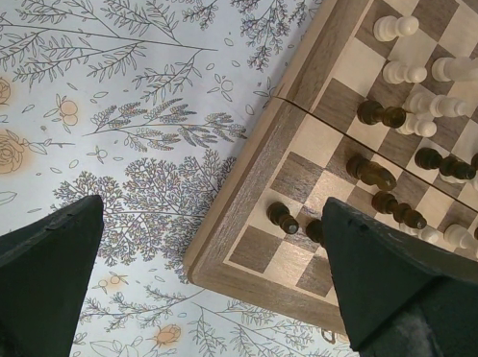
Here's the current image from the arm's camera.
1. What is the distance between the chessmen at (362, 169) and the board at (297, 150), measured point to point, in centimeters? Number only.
4.6
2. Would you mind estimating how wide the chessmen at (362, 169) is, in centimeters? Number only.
1.5
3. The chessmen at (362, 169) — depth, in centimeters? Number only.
25.8
